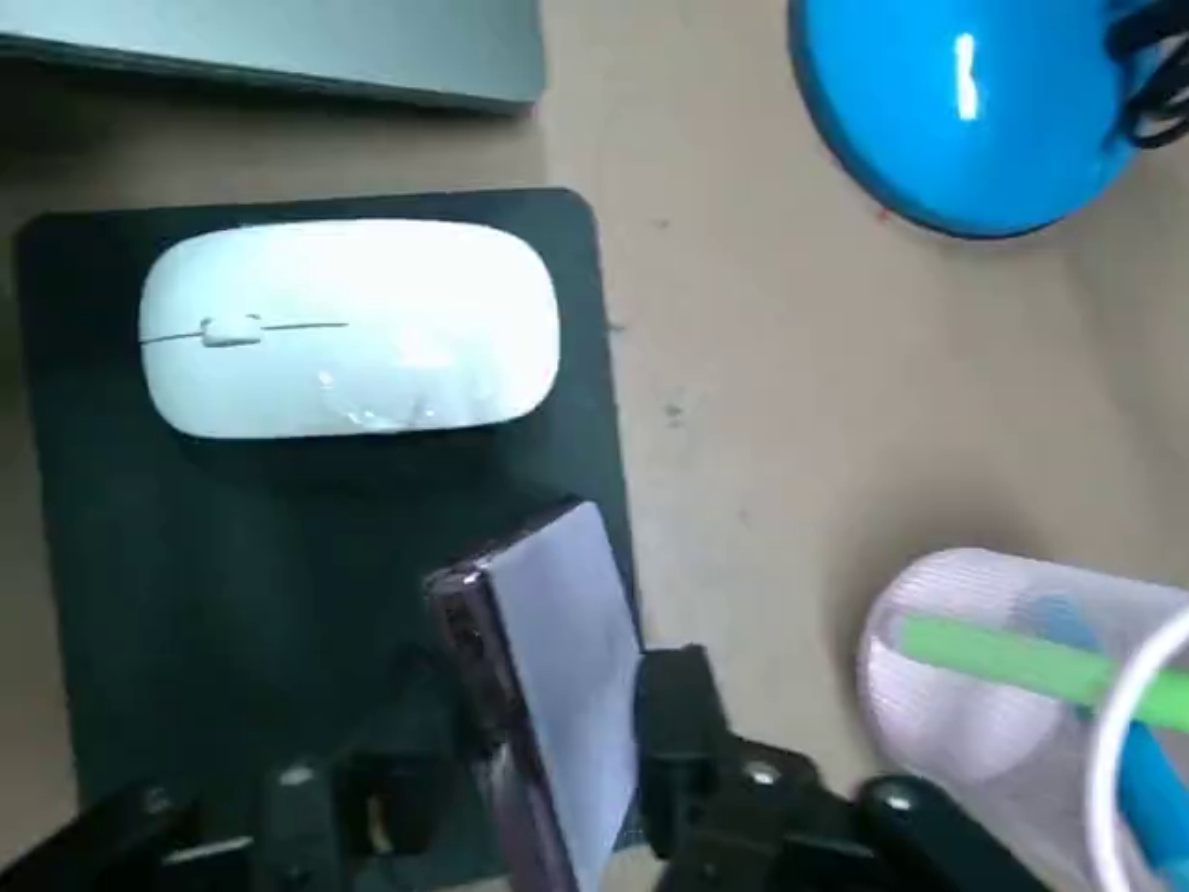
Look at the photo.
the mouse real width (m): 0.056
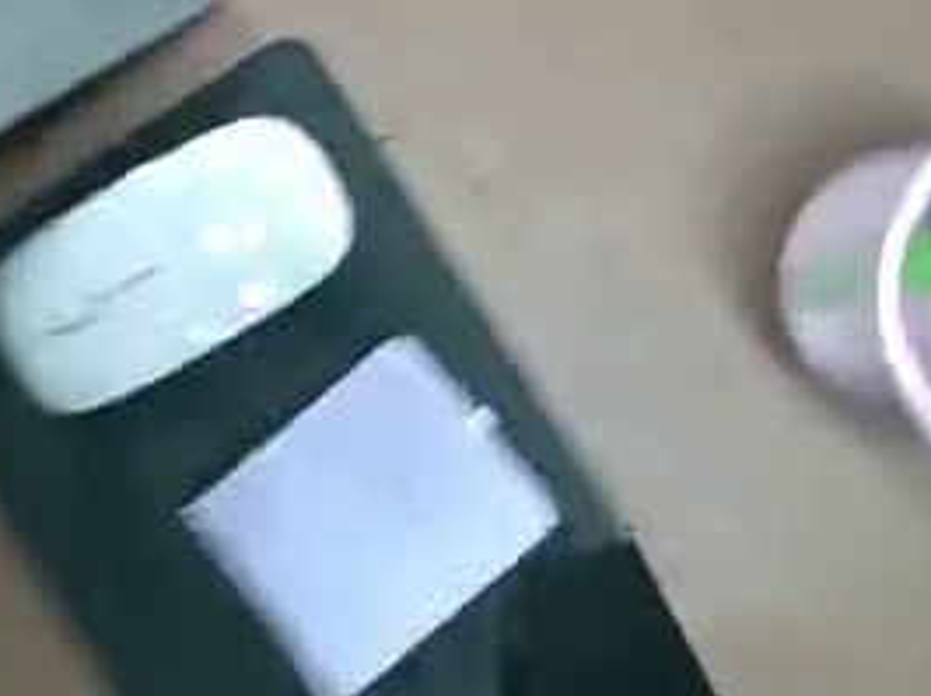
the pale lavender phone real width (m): 0.091
